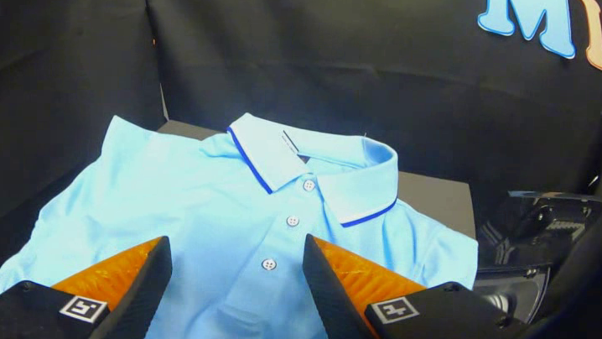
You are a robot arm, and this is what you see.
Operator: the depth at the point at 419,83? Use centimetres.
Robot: 64.4cm
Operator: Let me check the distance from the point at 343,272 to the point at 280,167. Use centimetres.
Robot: 13.8cm
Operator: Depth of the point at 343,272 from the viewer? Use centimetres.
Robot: 11.9cm
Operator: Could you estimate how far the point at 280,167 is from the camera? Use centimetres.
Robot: 23.9cm
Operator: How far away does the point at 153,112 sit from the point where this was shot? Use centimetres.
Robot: 61.6cm
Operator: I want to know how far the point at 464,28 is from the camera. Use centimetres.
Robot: 52.1cm
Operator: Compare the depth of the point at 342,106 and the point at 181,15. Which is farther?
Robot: The point at 342,106
